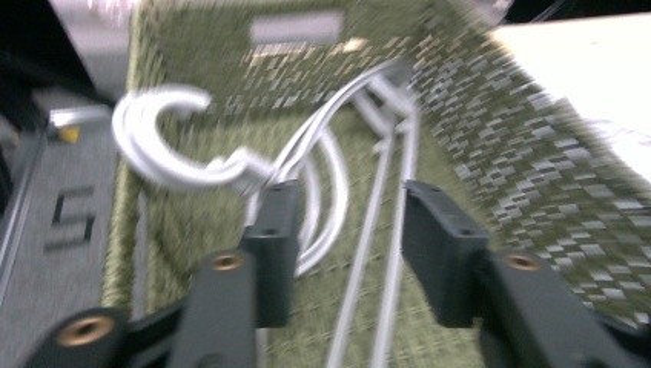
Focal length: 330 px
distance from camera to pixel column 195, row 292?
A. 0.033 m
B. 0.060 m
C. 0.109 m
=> B
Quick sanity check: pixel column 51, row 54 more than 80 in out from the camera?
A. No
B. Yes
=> A
